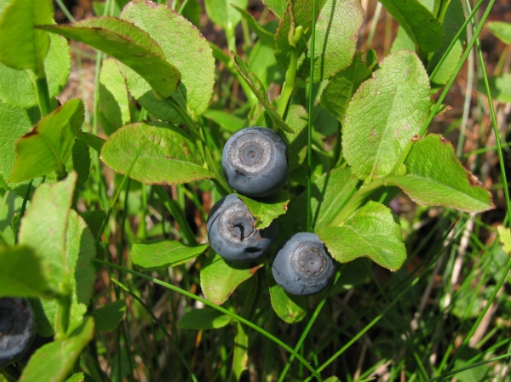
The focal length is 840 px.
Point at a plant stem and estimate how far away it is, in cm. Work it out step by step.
Pixel: (201, 146)
Opposite edges: (170, 97), (229, 193)
Apparent span = sqrt((229 - 170)**2 + (193 - 97)**2) = 113 px
True span ~ 1.4 cm
Distance = focal length * true span / apparent span = 840 * 1.4 / 113 = 10.4 cm
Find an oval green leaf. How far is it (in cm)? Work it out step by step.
Pixel: (126, 48)
Opposite edges: (39, 26), (179, 79)
Apparent span = sqrt((179 - 39)**2 + (79 - 26)**2) = 150 px
True span ~ 1.6 cm
Distance = focal length * true span / apparent span = 840 * 1.6 / 150 = 9.0 cm
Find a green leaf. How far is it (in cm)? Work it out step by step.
Pixel: (60, 246)
Opposite edges: (47, 185), (79, 322)
Apparent span = sqrt((79 - 47)**2 + (322 - 185)**2) = 141 px
True span ~ 1.4 cm
Distance = focal length * true span / apparent span = 840 * 1.4 / 141 = 8.3 cm
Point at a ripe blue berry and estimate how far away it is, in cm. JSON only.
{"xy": [237, 231], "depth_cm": 10.0}
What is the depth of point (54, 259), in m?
0.084
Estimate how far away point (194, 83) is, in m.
0.103
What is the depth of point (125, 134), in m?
0.096
